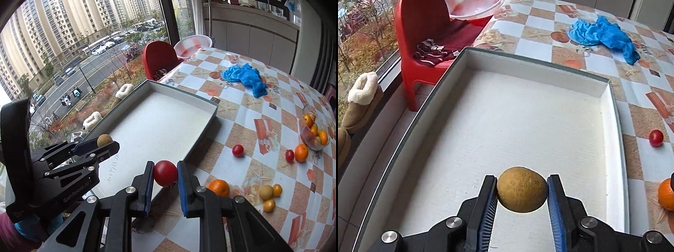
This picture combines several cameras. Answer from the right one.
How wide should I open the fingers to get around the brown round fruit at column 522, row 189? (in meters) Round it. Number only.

0.03

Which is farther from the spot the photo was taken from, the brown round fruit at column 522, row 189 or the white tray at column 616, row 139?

white tray

